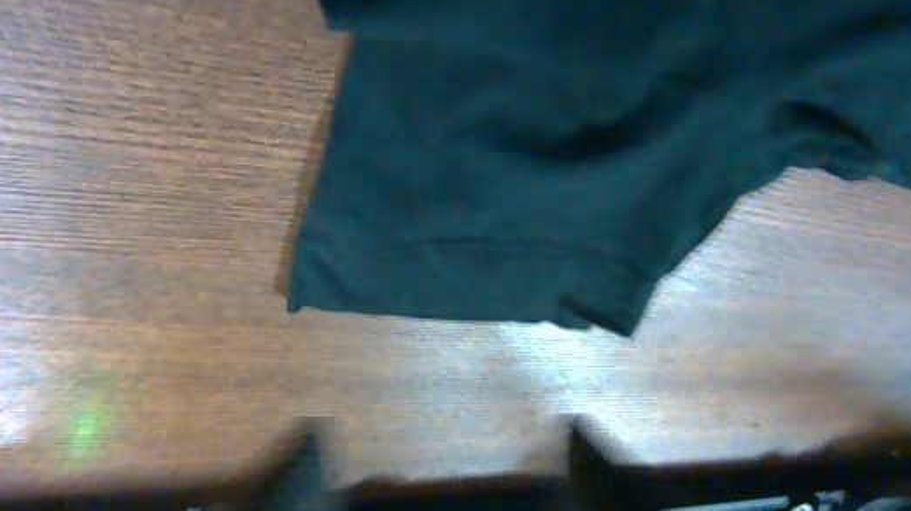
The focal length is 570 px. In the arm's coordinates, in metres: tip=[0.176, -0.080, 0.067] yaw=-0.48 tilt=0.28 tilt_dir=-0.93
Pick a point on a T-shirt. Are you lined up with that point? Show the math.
T-shirt: at (589, 121)
Going straight down, the gripper lands at: (375, 212)
Offset right in the image ~ 0.062 m
Offset up in the image ~ 0.022 m
Image right, in the arm's axes = (cos(yaw), sin(yaw)) = (cos(-0.48), sin(-0.48)) = (0.887, -0.462)
Image up, in the arm's axes = (-sin(yaw), cos(yaw)) = (0.462, 0.887)
Move = offset right * image right + offset up * image up = 0.062 * (0.887, -0.462) + 0.022 * (0.462, 0.887) = (0.065, -0.009) m
Goal = tip + move = (0.176, -0.080) + (0.065, -0.009) = (0.241, -0.089) m
Distance to move = sqrt(0.065**2 + (-0.009)**2) = 0.066 m
Lined up (within 0.02 m)? 0.066 >= 0.02, so no
